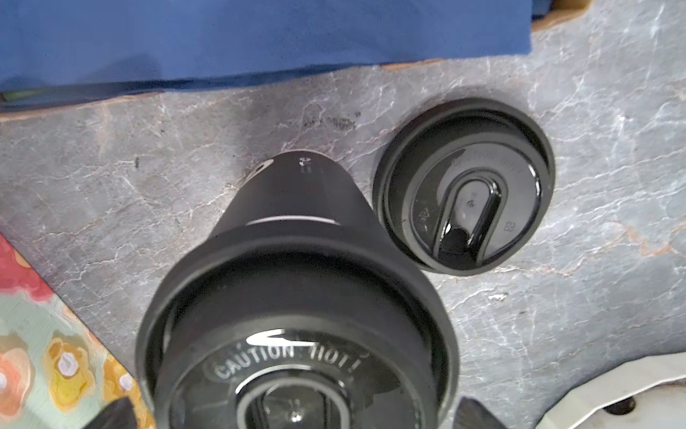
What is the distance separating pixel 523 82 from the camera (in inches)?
7.37

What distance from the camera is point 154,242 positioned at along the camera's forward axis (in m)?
0.202

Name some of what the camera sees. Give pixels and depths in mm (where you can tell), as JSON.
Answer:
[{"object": "spare black lid", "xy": [465, 186], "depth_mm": 188}, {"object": "lidded cup", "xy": [296, 377]}]

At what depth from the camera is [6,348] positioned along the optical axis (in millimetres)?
170

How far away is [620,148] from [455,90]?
9.2cm

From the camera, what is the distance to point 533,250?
0.751ft

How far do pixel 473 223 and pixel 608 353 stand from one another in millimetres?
151

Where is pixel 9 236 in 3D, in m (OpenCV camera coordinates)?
(-0.194, 0.012, 0.191)

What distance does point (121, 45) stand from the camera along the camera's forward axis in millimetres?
118

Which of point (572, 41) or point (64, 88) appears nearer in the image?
point (64, 88)

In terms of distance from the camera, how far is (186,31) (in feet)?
0.396

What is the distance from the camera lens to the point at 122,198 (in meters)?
0.189

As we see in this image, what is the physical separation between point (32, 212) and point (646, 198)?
33.6cm

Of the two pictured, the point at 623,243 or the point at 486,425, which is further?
the point at 623,243

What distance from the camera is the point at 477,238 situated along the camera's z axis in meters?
0.202

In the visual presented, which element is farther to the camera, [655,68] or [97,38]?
[655,68]

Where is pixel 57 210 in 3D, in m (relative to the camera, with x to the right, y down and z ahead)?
(-0.160, -0.002, 0.188)
